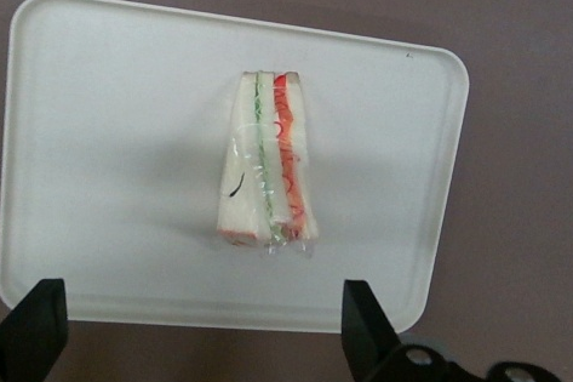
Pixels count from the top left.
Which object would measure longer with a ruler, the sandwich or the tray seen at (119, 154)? tray
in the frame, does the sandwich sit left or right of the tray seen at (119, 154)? right
